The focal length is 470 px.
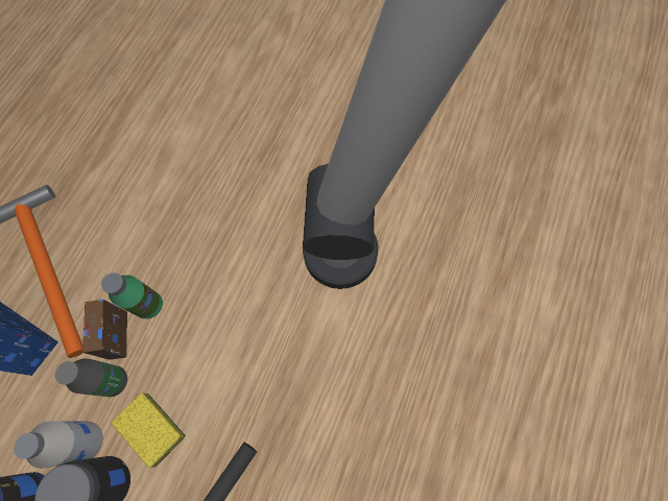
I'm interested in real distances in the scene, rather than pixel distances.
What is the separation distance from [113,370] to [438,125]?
700mm

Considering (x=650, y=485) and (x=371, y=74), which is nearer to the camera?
(x=371, y=74)

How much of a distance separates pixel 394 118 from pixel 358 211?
18.3 centimetres

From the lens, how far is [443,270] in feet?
2.58

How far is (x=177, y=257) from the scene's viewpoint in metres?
0.81

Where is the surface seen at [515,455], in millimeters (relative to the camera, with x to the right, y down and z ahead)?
(267, 302, 687)

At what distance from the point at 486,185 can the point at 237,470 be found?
623 mm

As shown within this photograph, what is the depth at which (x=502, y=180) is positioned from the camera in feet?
2.77

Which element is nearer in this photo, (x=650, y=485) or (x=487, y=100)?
(x=650, y=485)

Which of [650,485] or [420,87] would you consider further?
[650,485]

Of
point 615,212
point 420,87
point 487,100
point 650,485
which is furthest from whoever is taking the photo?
point 487,100

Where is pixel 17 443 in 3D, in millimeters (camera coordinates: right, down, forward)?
(-393, 239, 578)

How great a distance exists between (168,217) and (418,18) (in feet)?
2.12

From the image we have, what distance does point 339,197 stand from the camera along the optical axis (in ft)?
1.75

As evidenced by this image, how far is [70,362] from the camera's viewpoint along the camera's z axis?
24.34 inches

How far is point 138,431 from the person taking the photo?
0.68 meters

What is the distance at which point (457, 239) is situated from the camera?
31.75 inches

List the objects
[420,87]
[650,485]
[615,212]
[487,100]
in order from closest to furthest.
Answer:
[420,87]
[650,485]
[615,212]
[487,100]

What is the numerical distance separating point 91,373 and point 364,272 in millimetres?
420

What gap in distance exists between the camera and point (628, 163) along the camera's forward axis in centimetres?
85.1

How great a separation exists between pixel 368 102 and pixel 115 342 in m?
0.56

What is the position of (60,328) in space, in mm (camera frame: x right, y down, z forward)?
(-436, 124, 742)

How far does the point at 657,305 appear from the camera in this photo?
76.0 centimetres
